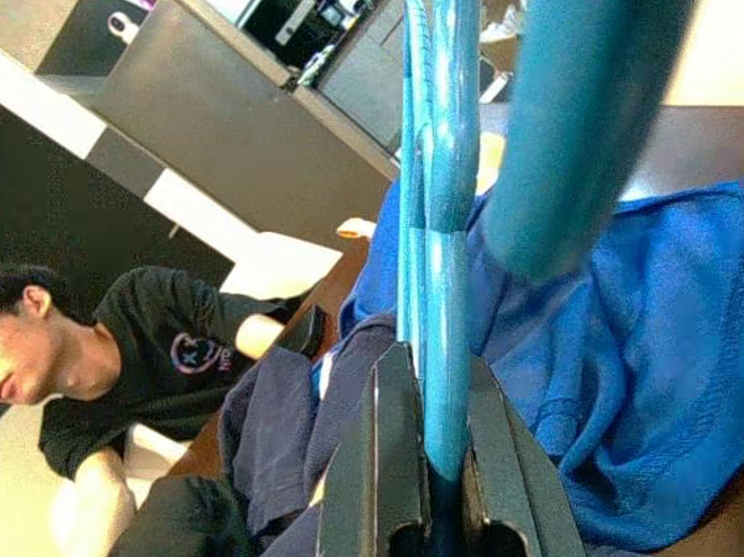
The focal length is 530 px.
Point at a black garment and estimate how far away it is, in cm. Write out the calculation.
Location: (173, 325)
Opposite edges: (64, 475), (211, 287)
Size in pixels = √((211 - 64)² + (475 - 287)²) = 239 px
True size ≈ 37.1 cm
Depth = focal length × true size / size in pixels = 530 × 37.1 / 239 = 82.3 cm
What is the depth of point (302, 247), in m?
1.14
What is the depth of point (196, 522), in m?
0.24
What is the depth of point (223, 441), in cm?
33.3
